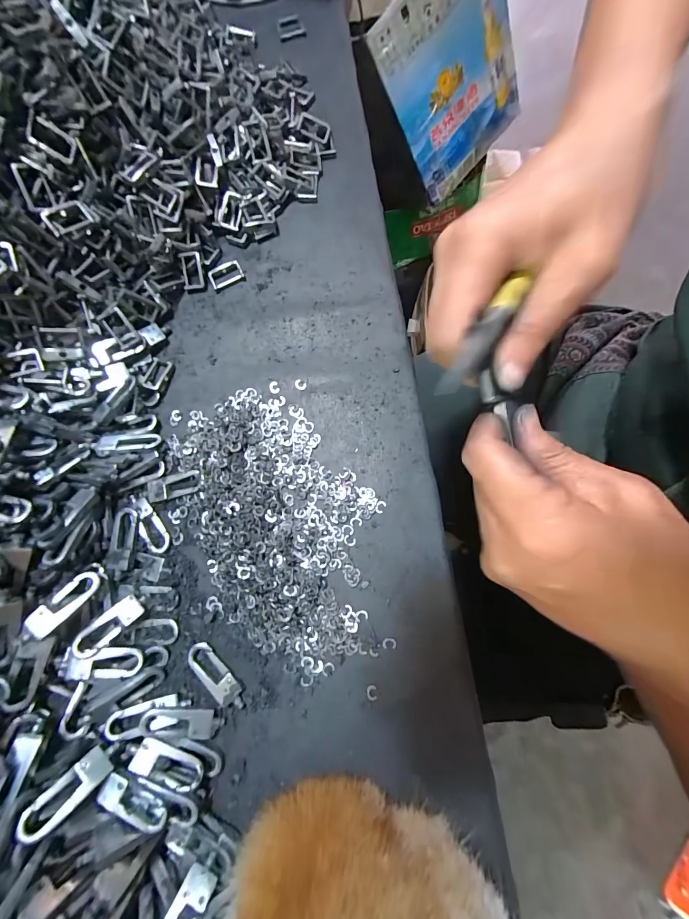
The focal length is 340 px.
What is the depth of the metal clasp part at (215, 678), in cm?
20.6
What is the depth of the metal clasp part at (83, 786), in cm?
17.3
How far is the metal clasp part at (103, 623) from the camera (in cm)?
20.4
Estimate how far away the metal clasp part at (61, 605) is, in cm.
19.9
